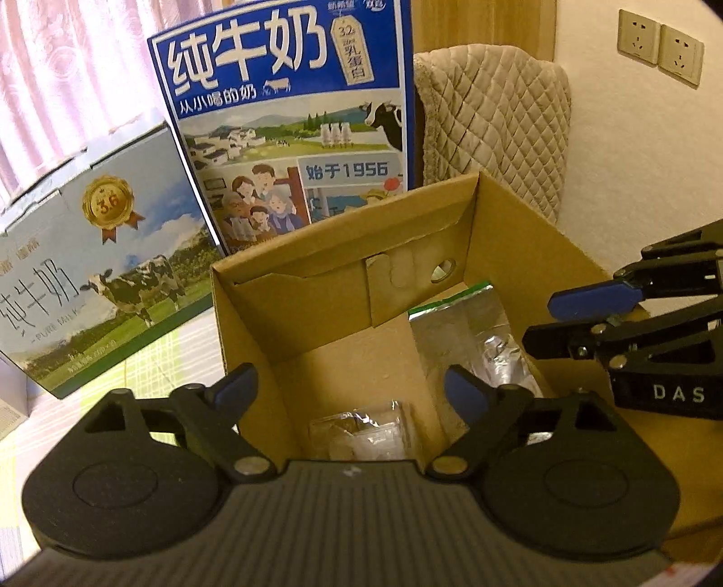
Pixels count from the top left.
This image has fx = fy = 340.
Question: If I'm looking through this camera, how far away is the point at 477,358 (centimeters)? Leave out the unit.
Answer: 22.6

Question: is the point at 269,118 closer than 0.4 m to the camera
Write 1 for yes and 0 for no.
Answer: 1

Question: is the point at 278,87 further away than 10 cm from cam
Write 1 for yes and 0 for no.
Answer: 1

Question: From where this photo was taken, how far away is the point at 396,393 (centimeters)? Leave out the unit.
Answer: 26.8

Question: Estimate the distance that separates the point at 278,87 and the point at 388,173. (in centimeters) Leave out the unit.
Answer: 12.8

